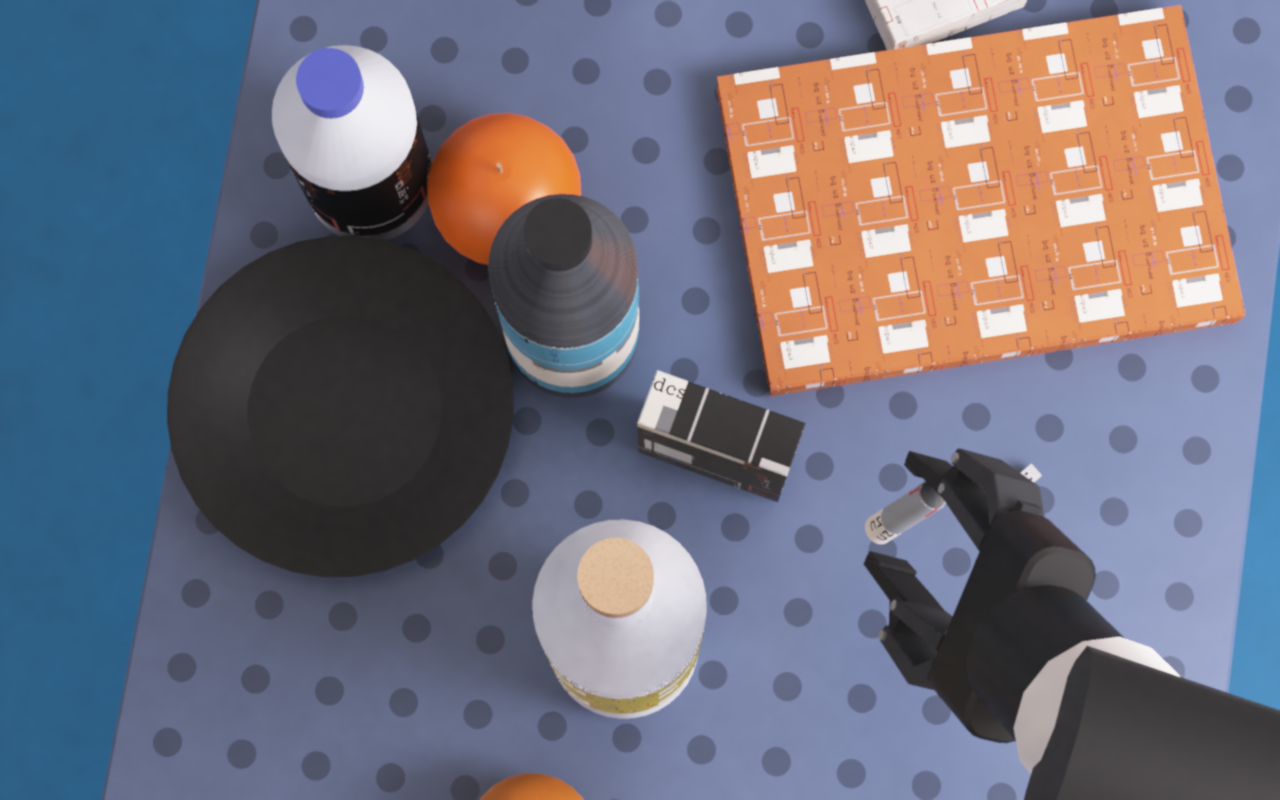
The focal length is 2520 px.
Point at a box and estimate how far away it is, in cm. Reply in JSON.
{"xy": [718, 436], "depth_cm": 120.9}
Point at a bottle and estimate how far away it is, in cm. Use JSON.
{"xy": [620, 617], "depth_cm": 99.6}
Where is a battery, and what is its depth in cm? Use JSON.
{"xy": [903, 513], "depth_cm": 115.1}
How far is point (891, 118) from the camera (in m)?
1.31
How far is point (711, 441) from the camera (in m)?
1.21
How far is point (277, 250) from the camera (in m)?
1.30
